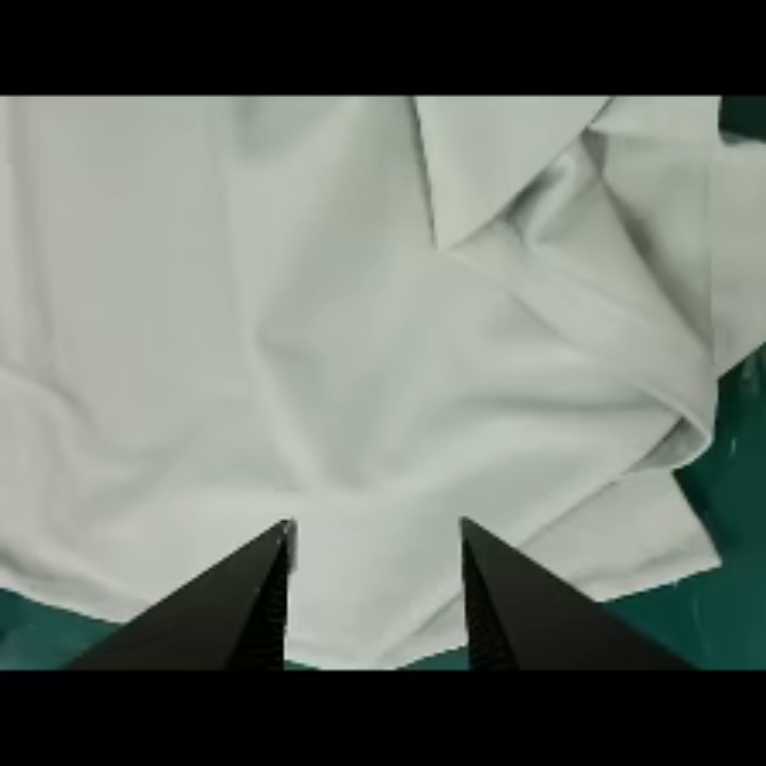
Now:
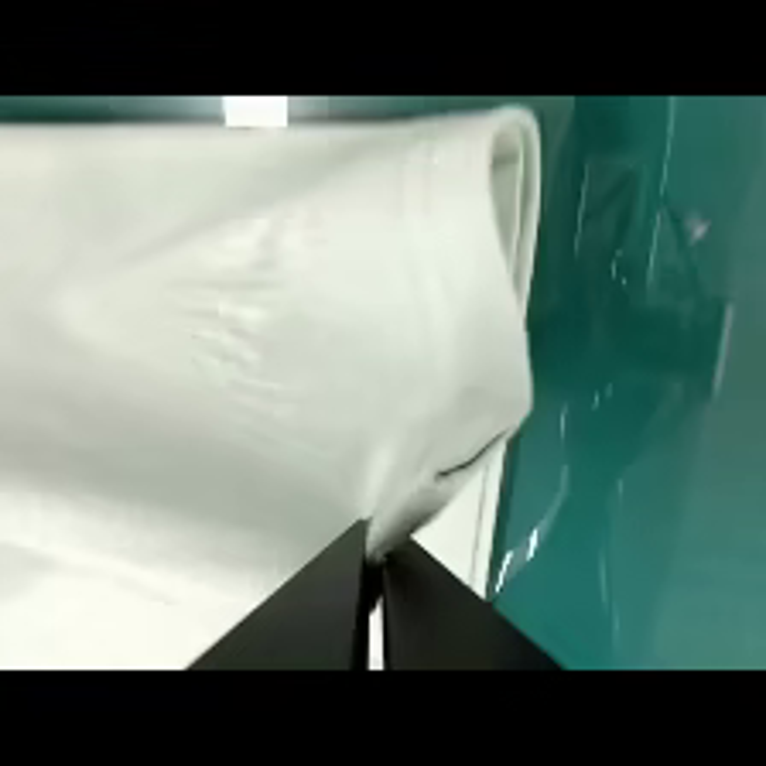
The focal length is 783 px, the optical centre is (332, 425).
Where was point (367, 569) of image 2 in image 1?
on the gripper
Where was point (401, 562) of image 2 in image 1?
on the gripper
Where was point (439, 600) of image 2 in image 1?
on the gripper
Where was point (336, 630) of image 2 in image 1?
on the gripper
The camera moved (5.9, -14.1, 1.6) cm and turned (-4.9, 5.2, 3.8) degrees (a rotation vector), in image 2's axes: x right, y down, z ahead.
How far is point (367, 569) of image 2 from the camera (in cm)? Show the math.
Same point in image 1: it moves with the camera, so can't triangulate
Depth: about 14.5 cm
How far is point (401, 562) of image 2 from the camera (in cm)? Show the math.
Same point in image 1: it moves with the camera, so can't triangulate
Depth: about 14.1 cm
